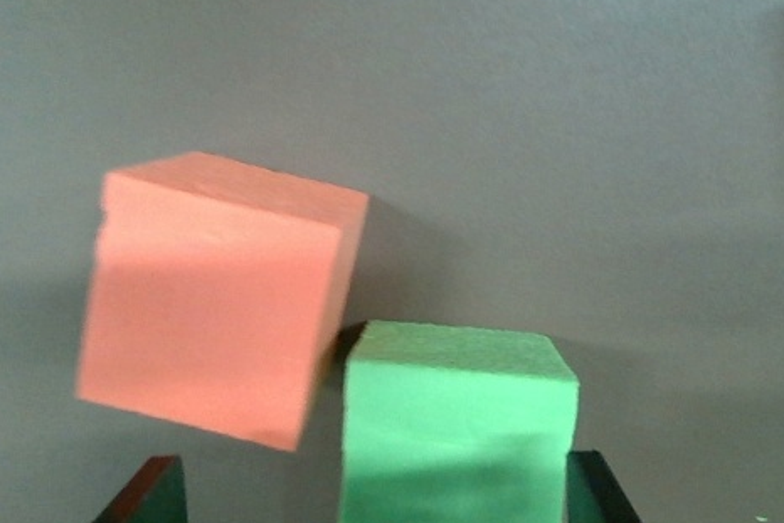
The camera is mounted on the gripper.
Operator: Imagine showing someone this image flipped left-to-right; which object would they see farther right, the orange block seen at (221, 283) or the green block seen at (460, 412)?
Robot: The orange block
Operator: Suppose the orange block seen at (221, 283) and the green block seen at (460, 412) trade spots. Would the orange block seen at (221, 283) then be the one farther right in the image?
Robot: Yes
